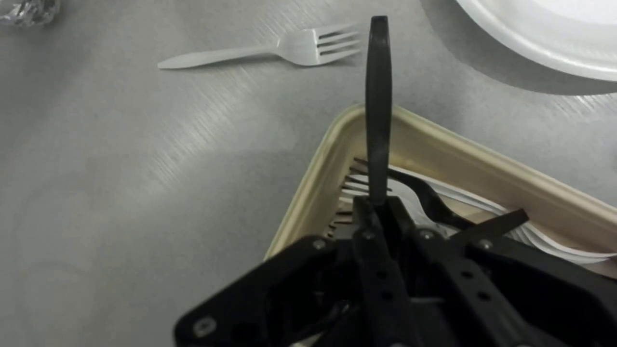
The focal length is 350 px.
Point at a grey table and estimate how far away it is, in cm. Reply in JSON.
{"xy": [145, 202], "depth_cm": 27.6}
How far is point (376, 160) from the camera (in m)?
0.165
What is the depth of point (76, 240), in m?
0.293
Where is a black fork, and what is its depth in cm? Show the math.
Pixel: (378, 106)
Edge pixels: (365, 110), (392, 110)
Span in pixels = 392 − 365 = 27 px
True span ≈ 1.2 cm
Distance from the camera = focal length × true span ÷ span in pixels = 350 × 1.2 ÷ 27 = 15.6 cm
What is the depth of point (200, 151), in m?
0.262
